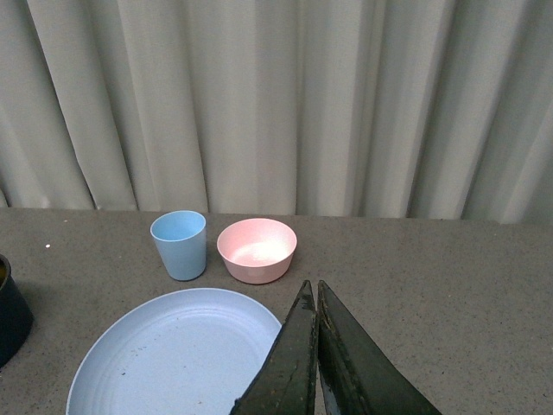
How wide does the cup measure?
6.8 cm
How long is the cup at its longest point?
10.3 cm
